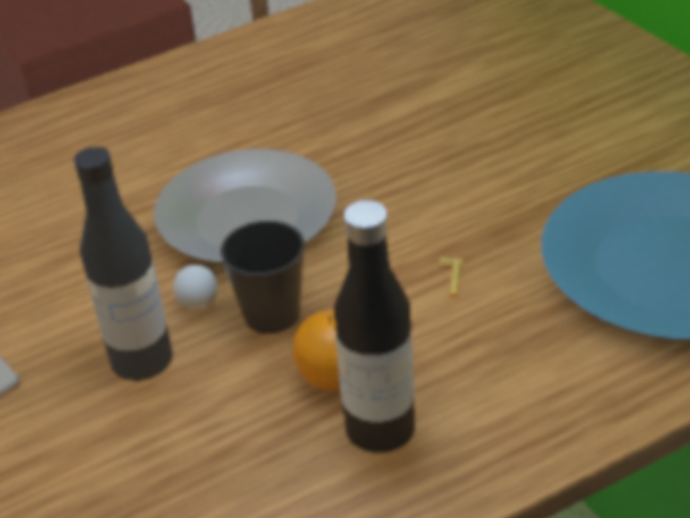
depth check: the bottle at column 121, row 273 vs the plate at column 241, row 198, which is farther
Answer in a sentence. The plate is further away.
From this vantage point, how far off is pixel column 209, row 96? Tell me briefly. 1426 millimeters, roughly.
Distance of the cup at column 266, row 291 from the lens? Tell me briefly. Depth: 1058 millimeters.
Distance from the cup at column 266, row 291 to pixel column 243, row 341? Tell me briefly. 67 millimeters
Where along the depth axis is pixel column 150, row 344, counting from the camera? Answer in a sentence. It's about 1045 millimeters away.
what is distance of pixel column 212, row 244 to the camera
Tell me briefly. Around 1204 millimeters.
